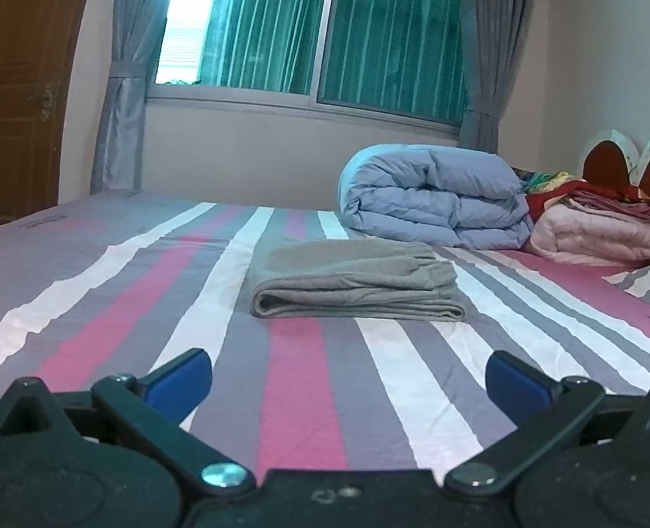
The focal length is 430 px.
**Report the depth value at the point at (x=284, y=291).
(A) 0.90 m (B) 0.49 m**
B

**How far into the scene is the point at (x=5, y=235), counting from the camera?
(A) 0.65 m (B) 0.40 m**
A

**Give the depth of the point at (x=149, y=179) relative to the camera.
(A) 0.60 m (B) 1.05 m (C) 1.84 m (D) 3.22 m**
C

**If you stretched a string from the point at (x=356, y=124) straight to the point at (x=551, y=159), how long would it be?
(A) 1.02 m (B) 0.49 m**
A

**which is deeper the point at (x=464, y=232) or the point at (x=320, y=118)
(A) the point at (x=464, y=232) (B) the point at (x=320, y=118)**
B

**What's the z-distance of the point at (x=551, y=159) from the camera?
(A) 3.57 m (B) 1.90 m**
B

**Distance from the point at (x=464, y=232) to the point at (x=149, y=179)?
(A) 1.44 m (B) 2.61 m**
A

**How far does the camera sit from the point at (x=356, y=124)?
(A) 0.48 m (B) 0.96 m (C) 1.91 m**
C

